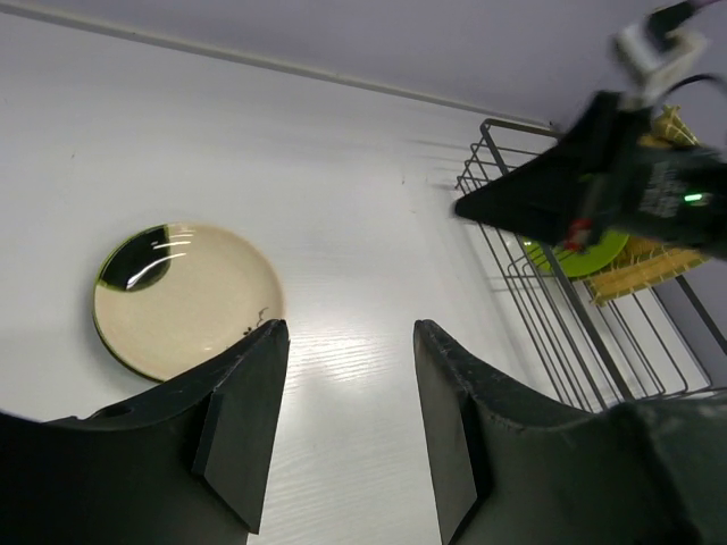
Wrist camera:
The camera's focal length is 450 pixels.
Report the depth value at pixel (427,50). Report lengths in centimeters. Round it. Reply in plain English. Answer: I'd say 73 cm.
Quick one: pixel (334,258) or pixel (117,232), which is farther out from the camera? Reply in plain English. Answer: That's pixel (334,258).
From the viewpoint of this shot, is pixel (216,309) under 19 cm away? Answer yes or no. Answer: no
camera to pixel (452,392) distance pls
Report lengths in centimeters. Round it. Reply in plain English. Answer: I'd estimate 9 cm.
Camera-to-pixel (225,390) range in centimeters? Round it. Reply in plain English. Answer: Roughly 9 cm.
